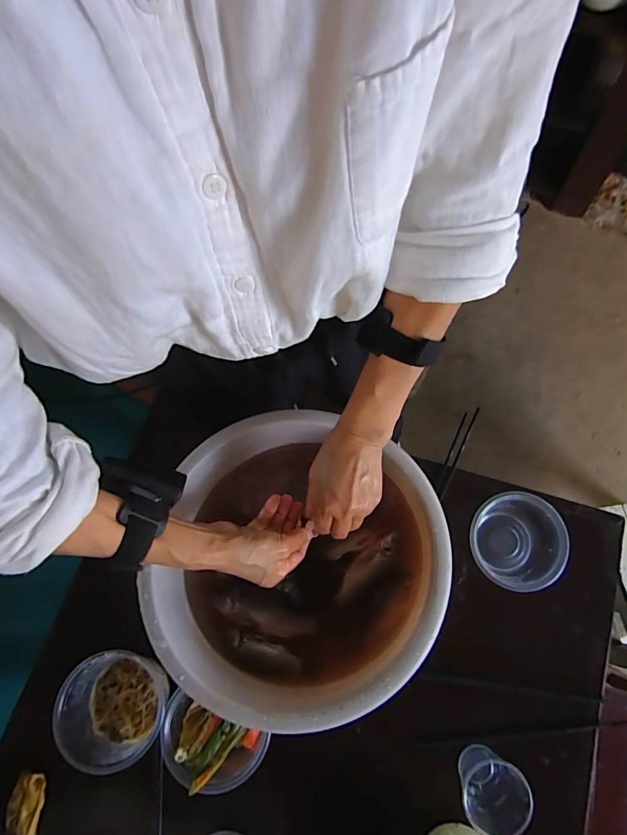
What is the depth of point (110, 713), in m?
0.441
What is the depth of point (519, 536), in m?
0.485
